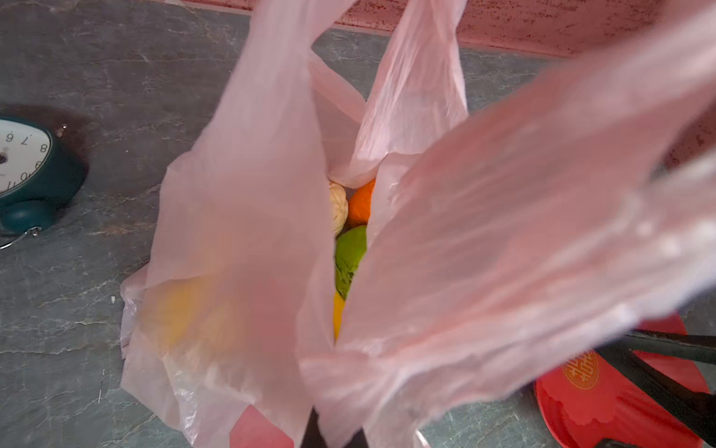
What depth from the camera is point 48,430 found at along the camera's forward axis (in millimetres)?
235

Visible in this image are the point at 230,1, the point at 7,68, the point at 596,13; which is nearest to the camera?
the point at 7,68

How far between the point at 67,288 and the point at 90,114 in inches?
7.09

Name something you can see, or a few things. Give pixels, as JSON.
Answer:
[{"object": "fake fruits", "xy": [350, 251]}]

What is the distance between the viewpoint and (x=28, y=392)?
238mm

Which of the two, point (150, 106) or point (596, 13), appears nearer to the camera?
point (150, 106)

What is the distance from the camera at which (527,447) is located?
36.3 cm

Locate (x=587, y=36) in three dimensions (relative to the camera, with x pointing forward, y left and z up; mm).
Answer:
(638, -434, 332)

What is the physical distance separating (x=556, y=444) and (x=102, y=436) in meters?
0.462

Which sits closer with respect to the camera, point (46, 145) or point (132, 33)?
point (46, 145)

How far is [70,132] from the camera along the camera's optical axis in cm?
31.3

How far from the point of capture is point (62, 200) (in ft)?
0.917

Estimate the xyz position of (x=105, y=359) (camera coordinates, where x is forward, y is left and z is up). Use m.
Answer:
(0.262, 0.225, -0.113)

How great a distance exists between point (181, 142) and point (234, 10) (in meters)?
0.217

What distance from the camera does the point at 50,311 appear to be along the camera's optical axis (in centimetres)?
25.9

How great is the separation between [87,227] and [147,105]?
0.147 meters

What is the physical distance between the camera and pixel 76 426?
24.1 centimetres

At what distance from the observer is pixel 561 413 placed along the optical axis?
15.31 inches
